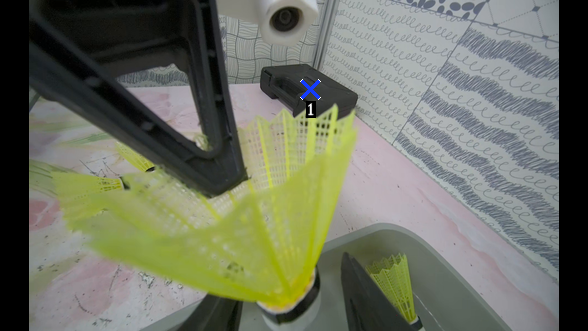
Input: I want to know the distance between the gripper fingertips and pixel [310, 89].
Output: About 44.7 cm
